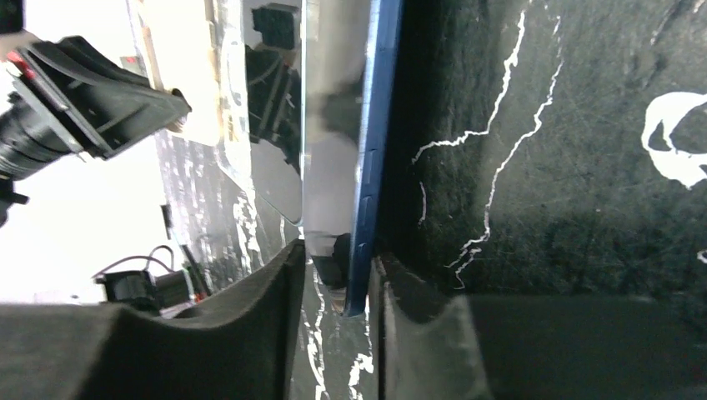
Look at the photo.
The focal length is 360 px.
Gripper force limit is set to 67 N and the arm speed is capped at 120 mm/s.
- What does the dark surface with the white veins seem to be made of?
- Black marble or a marble-look material
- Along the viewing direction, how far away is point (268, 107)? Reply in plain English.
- In camera coordinates, point (268, 107) has a depth of 19.6cm.
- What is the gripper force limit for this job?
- 67 N
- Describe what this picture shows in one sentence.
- A gripper's dark jaws are around a thin, shiny object with a blue edge, above a black surface with white vein-like markings, and another black gripper is visible at the left.
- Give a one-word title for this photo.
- Gripping
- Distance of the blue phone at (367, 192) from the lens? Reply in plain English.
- The range from the camera to the blue phone at (367, 192) is 11.9cm.
